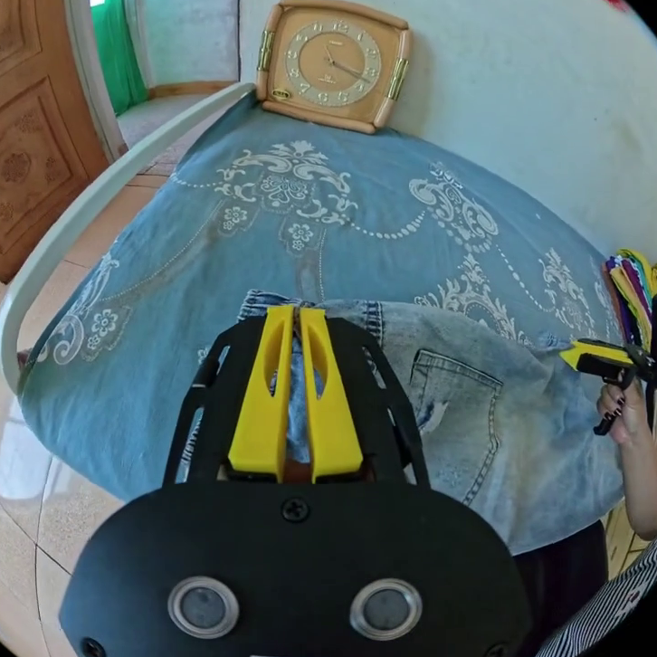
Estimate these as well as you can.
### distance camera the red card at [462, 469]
I don't see the red card anywhere in the frame.

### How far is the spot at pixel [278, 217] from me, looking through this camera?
It's roughly 48.1 cm from the lens.

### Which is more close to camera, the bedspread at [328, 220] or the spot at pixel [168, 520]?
Should be the spot at pixel [168, 520].

